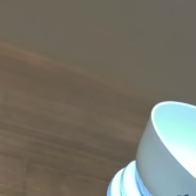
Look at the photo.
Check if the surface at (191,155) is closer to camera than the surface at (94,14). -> yep
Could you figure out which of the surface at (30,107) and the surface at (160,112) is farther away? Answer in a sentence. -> In this photo, of the surface at (30,107) and the surface at (160,112), the more distant one is the surface at (30,107).
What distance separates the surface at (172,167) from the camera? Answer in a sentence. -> The image puts the surface at (172,167) at a depth of 32.9 cm.
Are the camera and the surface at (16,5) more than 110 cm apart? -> nope
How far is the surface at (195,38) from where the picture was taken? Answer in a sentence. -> The range from the camera to the surface at (195,38) is 68.3 cm.
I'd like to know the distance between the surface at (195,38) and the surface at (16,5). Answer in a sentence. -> Taking depth into account, the surface at (195,38) and the surface at (16,5) are 30.1 cm apart.
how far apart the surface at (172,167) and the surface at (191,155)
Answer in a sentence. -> Going straight from the surface at (172,167) to the surface at (191,155) covers 13.3 cm.
